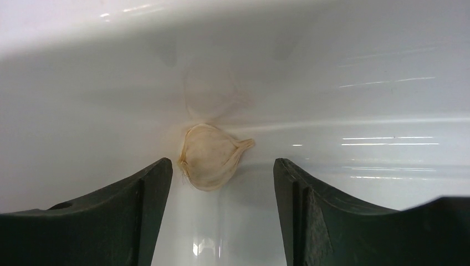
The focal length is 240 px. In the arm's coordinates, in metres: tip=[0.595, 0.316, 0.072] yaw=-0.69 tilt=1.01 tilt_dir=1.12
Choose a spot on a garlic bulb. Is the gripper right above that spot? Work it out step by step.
Garlic bulb: at (213, 151)
Where the gripper would land: (241, 161)
Gap right in the picture ≈ -0.021 m
Gap up in the picture ≈ 0.008 m
Picture right, in the arm's axes = (cos(yaw), sin(yaw)) = (cos(-0.69), sin(-0.69)) = (0.771, -0.637)
Picture up, in the arm's axes = (-sin(yaw), cos(yaw)) = (0.637, 0.771)
Move = gap right × picture right + gap up × picture up = -0.021 × (0.771, -0.637) + 0.008 × (0.637, 0.771) = (-0.011, 0.020) m
Goal = tip + move = (0.595, 0.316) + (-0.011, 0.020) = (0.584, 0.336) m
Length of the move = √((-0.011)² + 0.020²) = 0.023 m
Lined up (within 0.02 m)? 0.023 ≥ 0.02, so no
